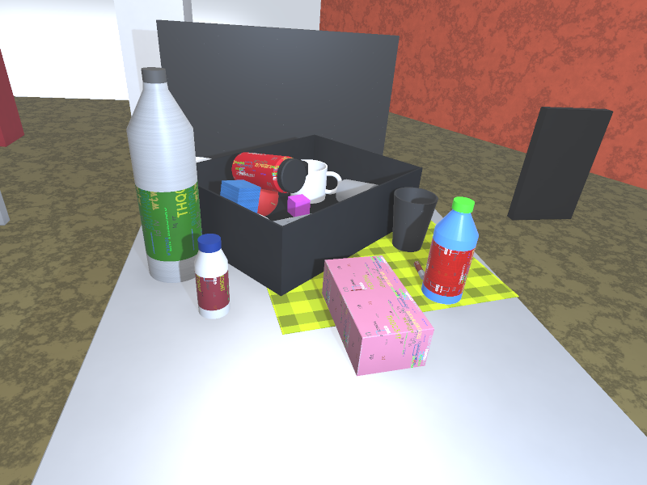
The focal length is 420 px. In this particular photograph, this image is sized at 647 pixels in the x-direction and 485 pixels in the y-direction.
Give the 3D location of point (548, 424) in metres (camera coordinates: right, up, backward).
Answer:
(0.257, -0.208, -0.483)

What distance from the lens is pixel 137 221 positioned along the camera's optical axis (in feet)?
7.584

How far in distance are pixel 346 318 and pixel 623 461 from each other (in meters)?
0.333

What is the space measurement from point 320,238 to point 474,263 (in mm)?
304

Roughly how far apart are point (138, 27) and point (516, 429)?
1.920 m

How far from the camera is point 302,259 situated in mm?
663

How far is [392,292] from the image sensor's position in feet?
1.895

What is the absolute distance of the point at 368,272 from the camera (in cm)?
61.8

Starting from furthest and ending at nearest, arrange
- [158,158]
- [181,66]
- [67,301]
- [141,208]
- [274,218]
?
1. [67,301]
2. [181,66]
3. [274,218]
4. [141,208]
5. [158,158]

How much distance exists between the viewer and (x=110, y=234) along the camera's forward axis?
2164 mm

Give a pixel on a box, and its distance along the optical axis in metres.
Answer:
(375, 315), 0.531 metres

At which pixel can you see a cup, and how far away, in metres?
(412, 217), 0.760 metres

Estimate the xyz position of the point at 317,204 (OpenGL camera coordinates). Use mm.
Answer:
(-14, 85, -957)

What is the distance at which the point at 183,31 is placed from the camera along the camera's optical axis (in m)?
1.115

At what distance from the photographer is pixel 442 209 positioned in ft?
8.932

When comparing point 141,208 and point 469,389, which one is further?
point 141,208

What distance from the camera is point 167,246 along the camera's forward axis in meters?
0.637

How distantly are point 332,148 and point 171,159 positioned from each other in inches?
19.60

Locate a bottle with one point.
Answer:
(450,254)

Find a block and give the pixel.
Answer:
(298, 205)

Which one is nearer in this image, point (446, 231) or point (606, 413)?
point (606, 413)
